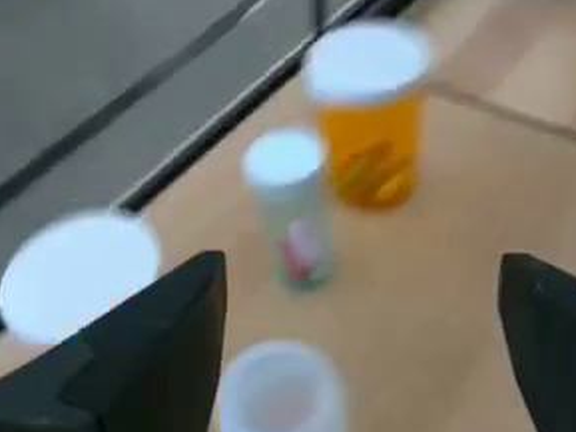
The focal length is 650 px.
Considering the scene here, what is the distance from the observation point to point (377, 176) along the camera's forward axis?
262 mm

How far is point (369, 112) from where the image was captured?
23.1 centimetres

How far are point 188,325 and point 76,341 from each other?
1.4 cm

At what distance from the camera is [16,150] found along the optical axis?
1639mm

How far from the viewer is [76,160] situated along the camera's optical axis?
158.8cm

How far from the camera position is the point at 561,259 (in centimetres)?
24.5

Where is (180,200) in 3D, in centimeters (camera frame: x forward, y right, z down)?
(29.0, -4.8, -0.8)

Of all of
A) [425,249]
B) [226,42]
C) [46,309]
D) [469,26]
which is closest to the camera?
[46,309]

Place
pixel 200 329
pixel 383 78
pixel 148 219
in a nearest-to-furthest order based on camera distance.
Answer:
pixel 200 329 < pixel 383 78 < pixel 148 219

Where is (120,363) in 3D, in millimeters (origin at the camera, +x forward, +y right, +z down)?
(69, -17, 15)

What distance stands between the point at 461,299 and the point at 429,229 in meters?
0.035

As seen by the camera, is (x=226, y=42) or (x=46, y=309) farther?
(x=226, y=42)

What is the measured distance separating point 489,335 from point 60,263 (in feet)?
0.475

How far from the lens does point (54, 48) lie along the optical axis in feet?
6.303

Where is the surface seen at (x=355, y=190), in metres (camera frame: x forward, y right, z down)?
(0.268, 0.028, -0.011)

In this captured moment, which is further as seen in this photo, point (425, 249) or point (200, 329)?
point (425, 249)

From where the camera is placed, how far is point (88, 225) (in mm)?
194

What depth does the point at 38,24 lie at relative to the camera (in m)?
2.017

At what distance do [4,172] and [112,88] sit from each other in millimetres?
362

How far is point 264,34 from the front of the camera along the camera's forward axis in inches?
72.60

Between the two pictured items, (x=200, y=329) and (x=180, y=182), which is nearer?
(x=200, y=329)

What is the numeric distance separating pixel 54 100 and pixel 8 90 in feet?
0.535

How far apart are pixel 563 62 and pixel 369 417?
279 millimetres
